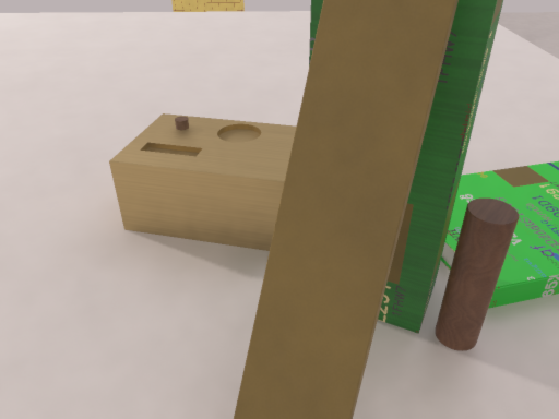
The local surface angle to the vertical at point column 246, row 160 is 90 degrees.
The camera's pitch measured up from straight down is 56 degrees.
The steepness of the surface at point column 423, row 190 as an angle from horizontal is 90 degrees.
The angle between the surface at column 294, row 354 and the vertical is 28 degrees.
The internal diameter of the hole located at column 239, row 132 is 3 centimetres.
